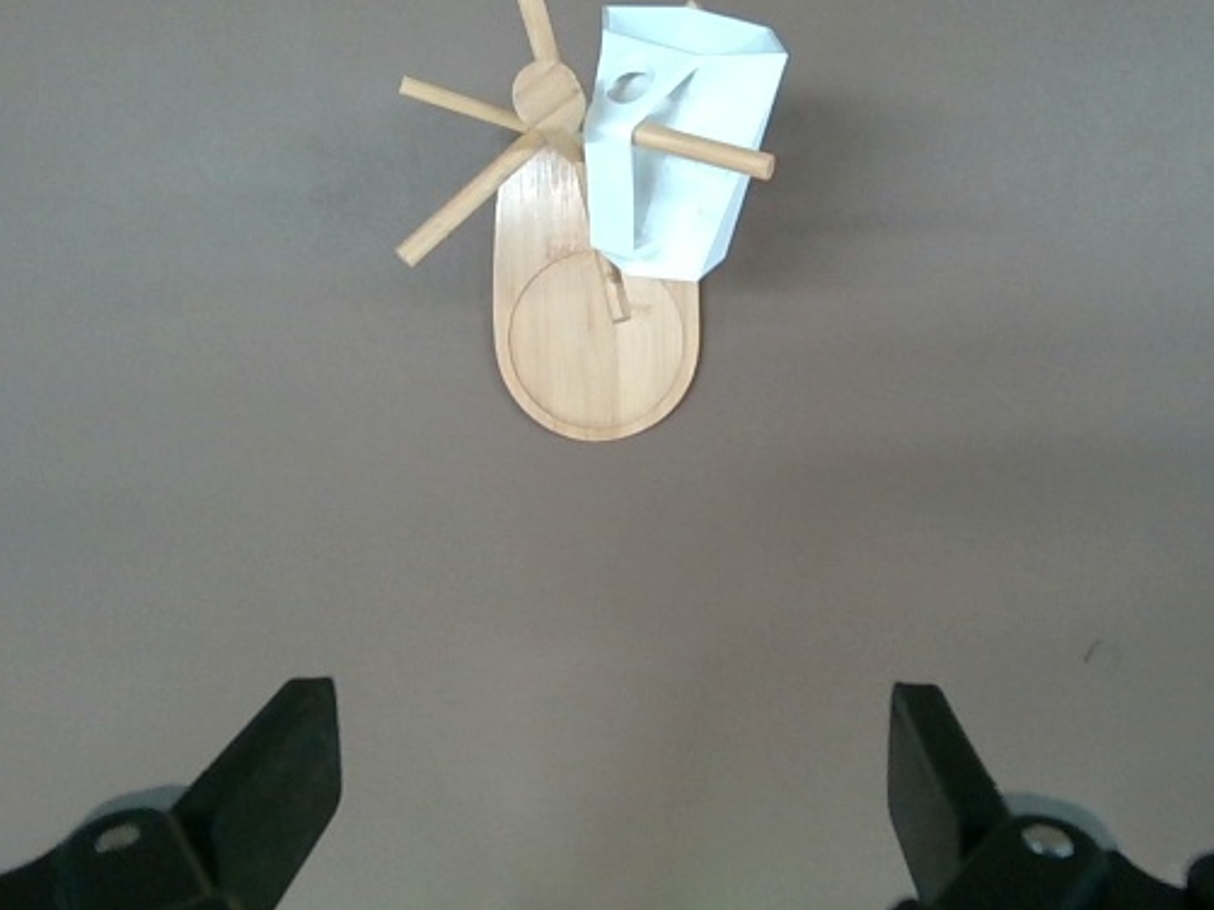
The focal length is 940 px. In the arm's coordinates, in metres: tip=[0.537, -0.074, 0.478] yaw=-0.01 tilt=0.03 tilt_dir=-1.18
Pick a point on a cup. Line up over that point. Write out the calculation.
Cup: pixel (709, 216)
Where the gripper would land: (648, 394)
Offset right in the image ~ 0.033 m
Offset up in the image ~ 0.106 m
Image right, in the arm's axes = (cos(yaw), sin(yaw)) = (cos(-0.01), sin(-0.01)) = (1.000, -0.010)
Image up, in the arm's axes = (-sin(yaw), cos(yaw)) = (0.010, 1.000)
Move = offset right * image right + offset up * image up = 0.033 * (1.000, -0.010) + 0.106 * (0.010, 1.000) = (0.034, 0.106) m
Goal = tip + move = (0.537, -0.074) + (0.034, 0.106) = (0.571, 0.032) m
Length of the move = sqrt(0.034**2 + 0.106**2) = 0.111 m
Lined up to begin with (within 0.02 m)? 0.111 >= 0.02, so no
